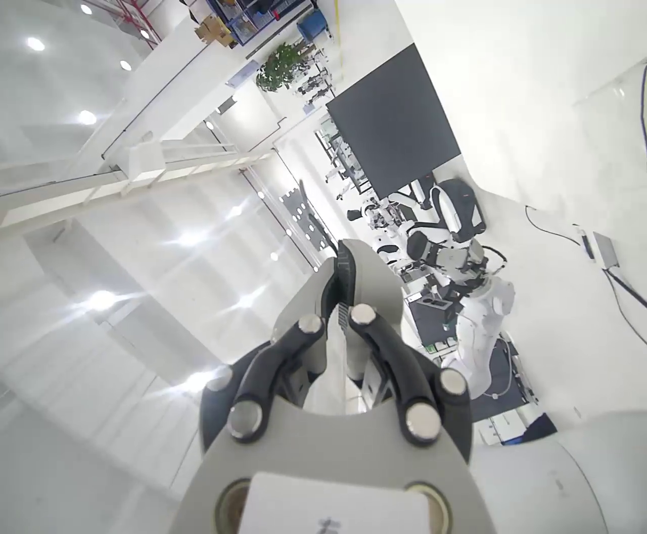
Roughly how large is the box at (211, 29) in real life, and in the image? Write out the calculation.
Real size ≈ 42.7 cm
Endpoints: (203, 20), (224, 45)
Size in the image = √((224 − 203)² + (45 − 20)²) = 33 px
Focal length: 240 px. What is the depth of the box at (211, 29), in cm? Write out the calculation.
Depth = focal length × real size / size in the image = 240 × 42.7 / 33 = 310.5 cm
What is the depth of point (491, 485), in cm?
36.5
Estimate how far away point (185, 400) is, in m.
3.312
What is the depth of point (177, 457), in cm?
292.3
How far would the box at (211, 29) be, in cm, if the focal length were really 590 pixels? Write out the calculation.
Depth = focal length × real size / size in the image = 590 × 42.7 / 33 = 763.4 cm
